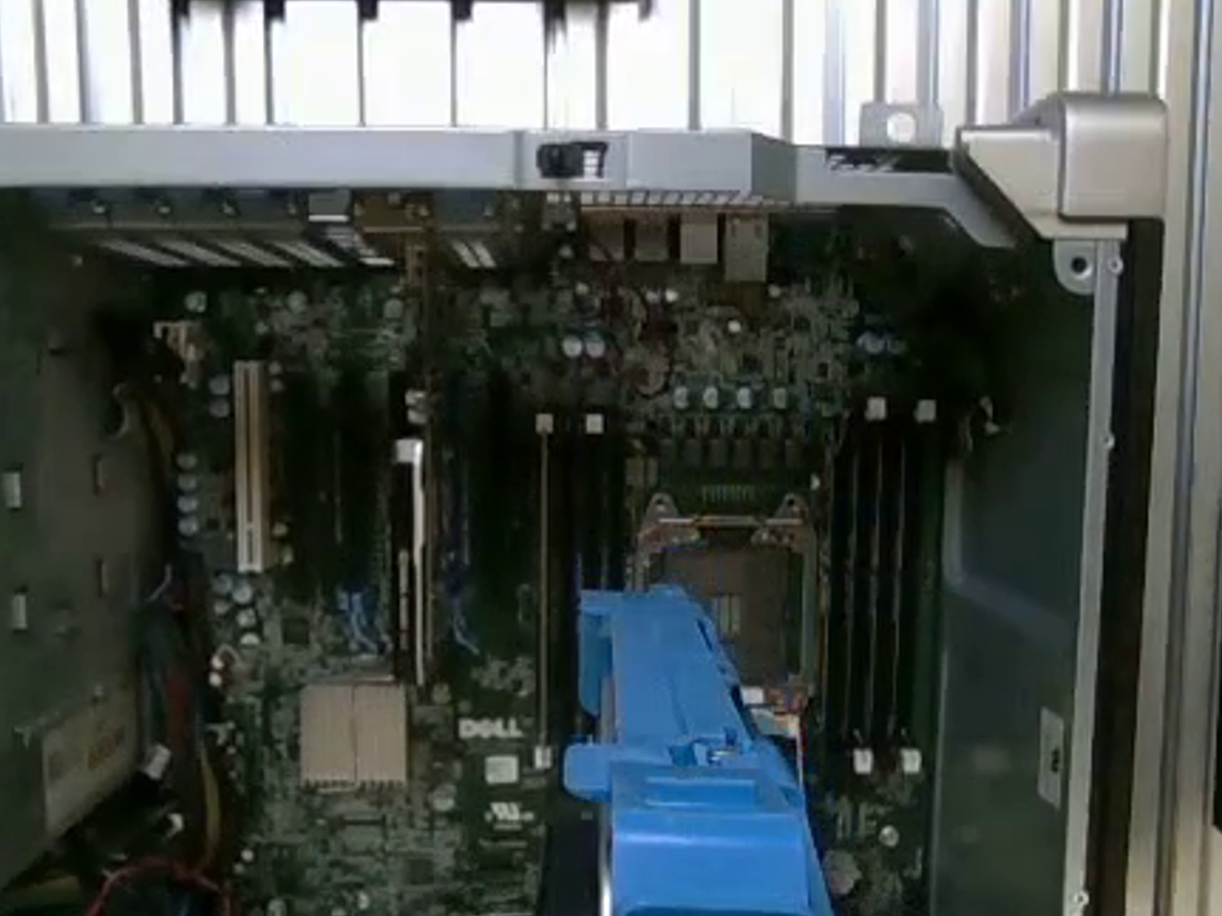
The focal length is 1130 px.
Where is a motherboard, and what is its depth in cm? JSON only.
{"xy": [370, 690], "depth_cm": 48.0}
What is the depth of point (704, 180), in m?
0.313
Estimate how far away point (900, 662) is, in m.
0.484
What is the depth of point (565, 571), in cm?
47.6
